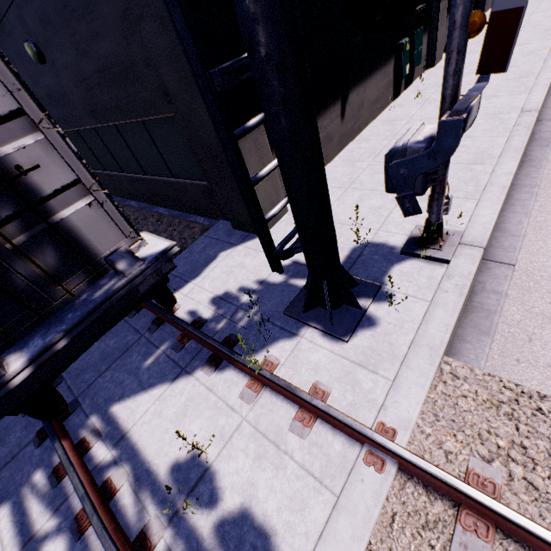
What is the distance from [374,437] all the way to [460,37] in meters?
3.83

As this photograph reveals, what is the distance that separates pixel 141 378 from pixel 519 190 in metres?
7.10

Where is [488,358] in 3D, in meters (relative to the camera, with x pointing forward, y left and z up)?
(3.22, -2.49, -0.97)

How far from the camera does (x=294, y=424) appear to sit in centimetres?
304

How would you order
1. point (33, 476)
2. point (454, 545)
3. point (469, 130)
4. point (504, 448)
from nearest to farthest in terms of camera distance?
point (454, 545) < point (504, 448) < point (33, 476) < point (469, 130)

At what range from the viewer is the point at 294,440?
2.95 metres

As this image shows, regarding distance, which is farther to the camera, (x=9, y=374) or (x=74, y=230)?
(x=74, y=230)

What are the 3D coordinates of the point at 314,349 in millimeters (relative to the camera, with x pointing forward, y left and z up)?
(3639, -517, -972)

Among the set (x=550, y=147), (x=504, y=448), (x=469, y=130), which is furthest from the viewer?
(x=469, y=130)

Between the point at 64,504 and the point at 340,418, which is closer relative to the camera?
the point at 340,418

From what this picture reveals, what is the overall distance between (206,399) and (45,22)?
8.13 meters

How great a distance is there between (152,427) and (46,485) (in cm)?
139

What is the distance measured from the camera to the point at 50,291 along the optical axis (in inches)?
124

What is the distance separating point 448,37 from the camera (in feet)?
8.59

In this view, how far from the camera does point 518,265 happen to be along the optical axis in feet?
13.0

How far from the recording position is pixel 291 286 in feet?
15.0

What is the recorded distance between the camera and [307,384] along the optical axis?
131 inches

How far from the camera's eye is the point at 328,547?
2.29m

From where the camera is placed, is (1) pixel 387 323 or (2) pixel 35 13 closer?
(1) pixel 387 323

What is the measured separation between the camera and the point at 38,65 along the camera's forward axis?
7.16 m

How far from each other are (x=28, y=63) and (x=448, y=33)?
10184 mm

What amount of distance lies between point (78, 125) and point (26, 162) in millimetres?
7293

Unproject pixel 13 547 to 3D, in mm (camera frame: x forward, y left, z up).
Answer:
(2973, 2829, -2940)
